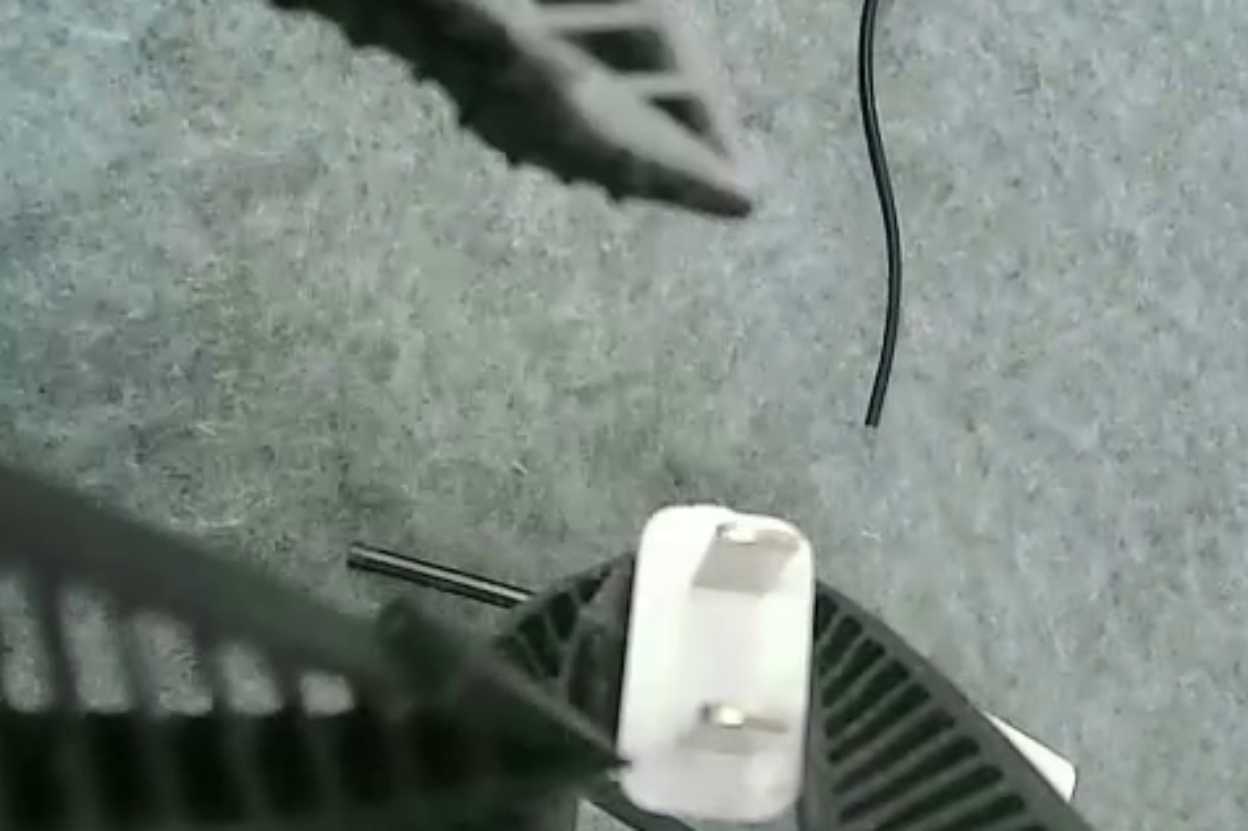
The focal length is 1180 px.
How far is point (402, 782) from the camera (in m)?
0.068
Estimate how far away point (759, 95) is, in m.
0.318
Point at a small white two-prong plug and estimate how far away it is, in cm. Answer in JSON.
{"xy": [717, 695], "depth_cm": 10.3}
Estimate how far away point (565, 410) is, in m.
0.280
